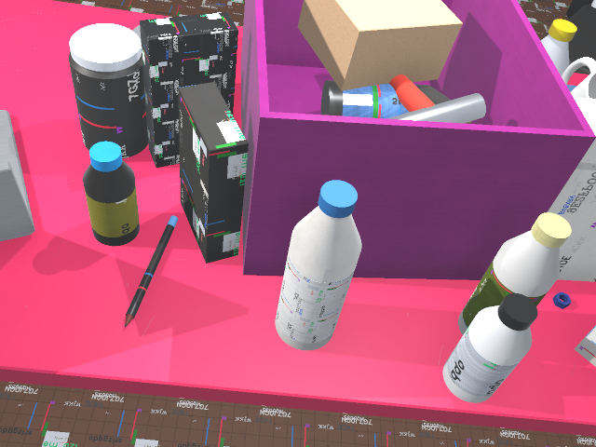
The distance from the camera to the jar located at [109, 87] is 67 cm.
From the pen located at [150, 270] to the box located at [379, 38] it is 34 cm.
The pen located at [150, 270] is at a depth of 64 cm.
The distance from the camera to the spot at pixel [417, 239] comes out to 64 cm.
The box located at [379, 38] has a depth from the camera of 63 cm.
